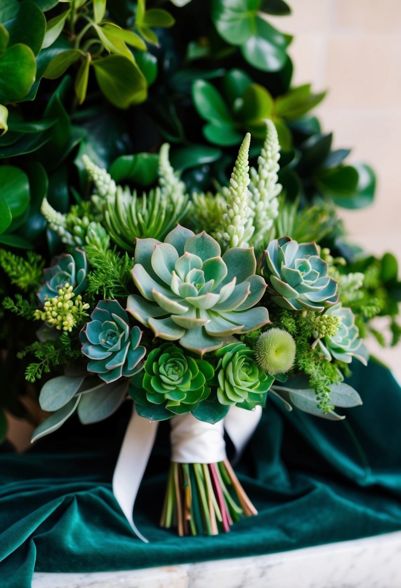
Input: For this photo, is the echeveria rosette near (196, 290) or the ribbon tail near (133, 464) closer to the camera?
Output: the echeveria rosette
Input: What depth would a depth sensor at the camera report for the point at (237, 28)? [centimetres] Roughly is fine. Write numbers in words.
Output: eighty-two centimetres
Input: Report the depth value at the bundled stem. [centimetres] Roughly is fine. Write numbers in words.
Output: seventy-one centimetres
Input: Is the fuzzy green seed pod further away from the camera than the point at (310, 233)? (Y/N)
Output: N
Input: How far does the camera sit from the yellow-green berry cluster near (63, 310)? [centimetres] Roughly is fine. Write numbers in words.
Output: sixty-five centimetres
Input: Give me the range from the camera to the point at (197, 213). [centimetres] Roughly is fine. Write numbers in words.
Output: seventy-three centimetres
